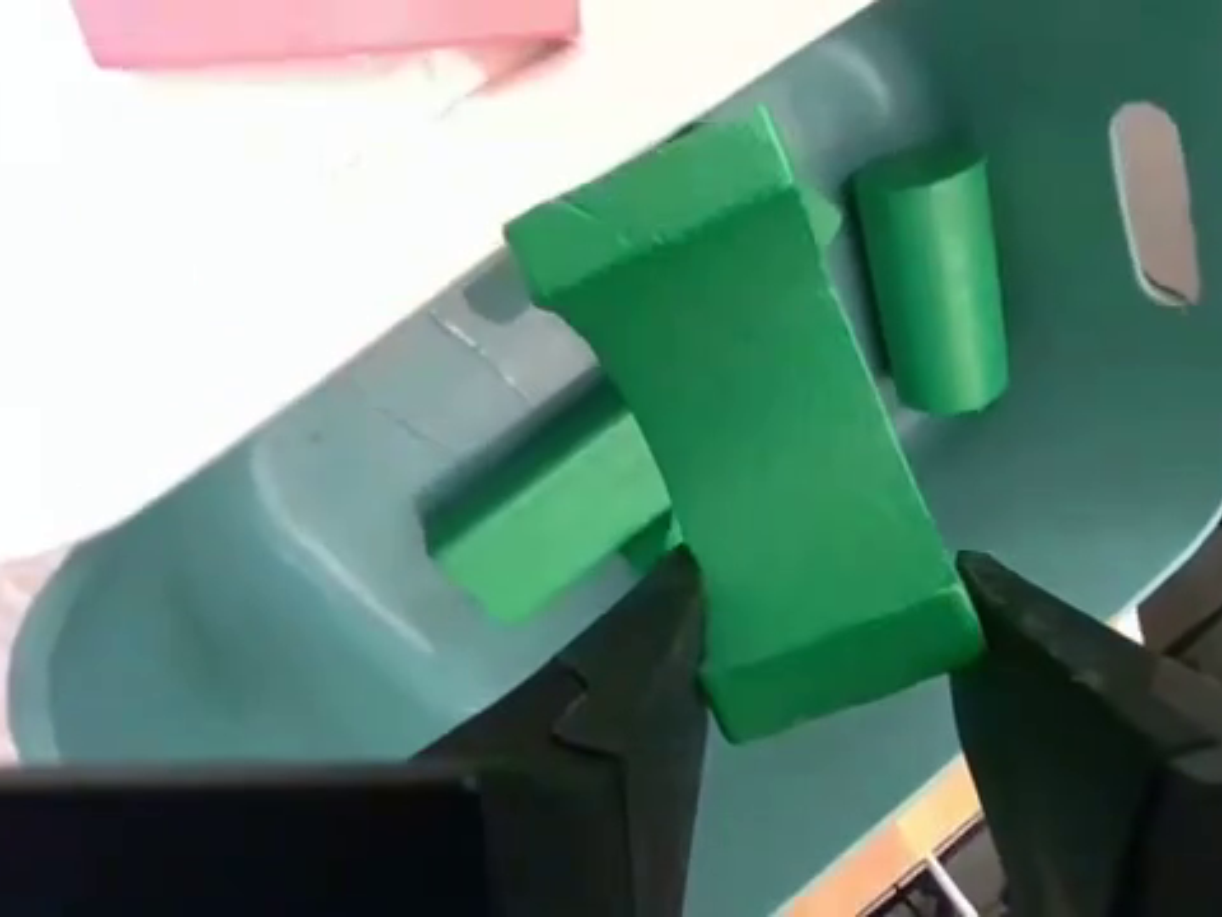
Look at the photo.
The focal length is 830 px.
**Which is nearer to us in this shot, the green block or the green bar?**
the green block

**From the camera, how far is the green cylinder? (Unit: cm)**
about 20.3 cm

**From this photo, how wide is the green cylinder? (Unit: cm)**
about 3.2 cm

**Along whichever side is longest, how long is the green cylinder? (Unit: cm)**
about 6.7 cm

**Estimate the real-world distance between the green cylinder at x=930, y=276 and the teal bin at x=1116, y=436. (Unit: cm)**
about 6.1 cm

